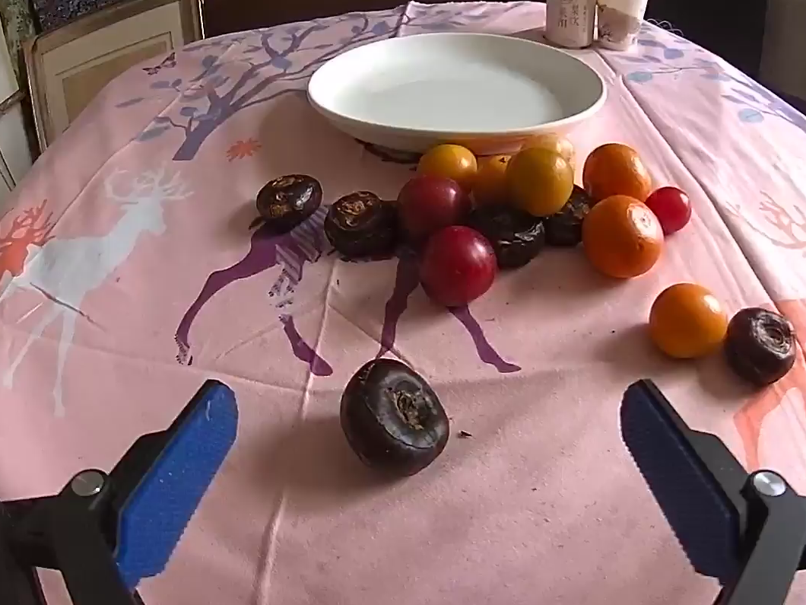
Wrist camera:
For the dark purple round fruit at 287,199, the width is 42 mm.
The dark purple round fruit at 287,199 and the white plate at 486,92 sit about 229 mm from each other.
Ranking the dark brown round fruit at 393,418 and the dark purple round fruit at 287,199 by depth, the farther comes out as the dark purple round fruit.
